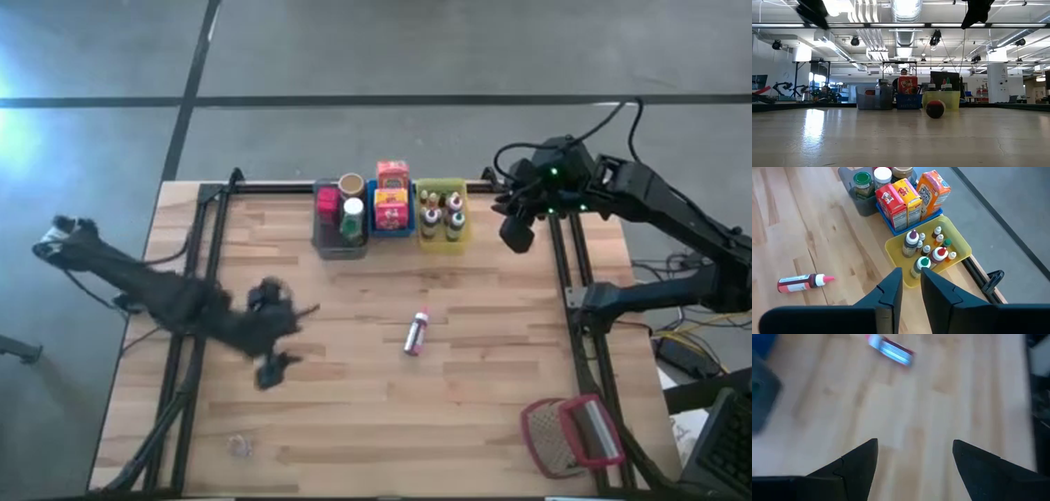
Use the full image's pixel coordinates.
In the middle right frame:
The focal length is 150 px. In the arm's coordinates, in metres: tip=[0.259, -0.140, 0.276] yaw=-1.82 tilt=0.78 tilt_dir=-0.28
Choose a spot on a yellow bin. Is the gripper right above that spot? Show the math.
Yellow bin: at (962, 246)
Where the gripper would land: (900, 306)
Gap right in the picture ~ 0.157 m
Gap up in the picture ~ 0.141 m
Picture right, in the arm's axes = (cos(yaw), sin(yaw)) = (cos(-1.82), sin(-1.82)) = (-0.247, -0.969)
Picture up, in the arm's axes = (-sin(yaw), cos(yaw)) = (0.969, -0.247)
Move = gap right * picture right + gap up * picture up = 0.157 * (-0.247, -0.969) + 0.141 * (0.969, -0.247) = (0.098, -0.187) m
New position = tip + move = (0.259, -0.140) + (0.098, -0.187) = (0.357, -0.327) m
Length of the move = sqrt(0.098**2 + (-0.187)**2) = 0.211 m
Lined up (within 0.02 m)? 0.211 >= 0.02, so no
